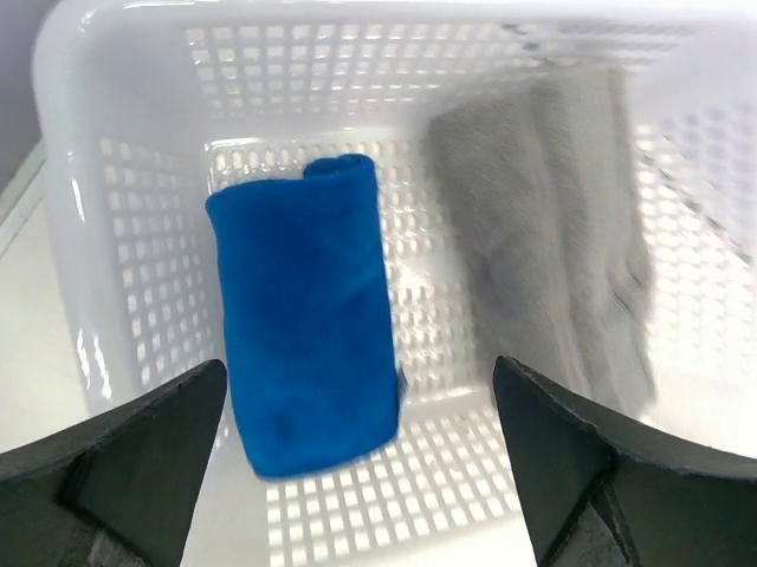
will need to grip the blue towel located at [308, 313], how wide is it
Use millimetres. 86 millimetres or so.
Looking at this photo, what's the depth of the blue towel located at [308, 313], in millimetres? Maybe 226 millimetres.
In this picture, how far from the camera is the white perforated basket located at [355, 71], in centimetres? I'd say 23 centimetres.
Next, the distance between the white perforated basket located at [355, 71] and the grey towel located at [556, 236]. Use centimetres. Roughly 13 centimetres in a straight line.
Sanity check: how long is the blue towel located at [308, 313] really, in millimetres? I'd put the blue towel located at [308, 313] at 151 millimetres.
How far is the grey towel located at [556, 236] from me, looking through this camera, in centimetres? It's 24 centimetres away.
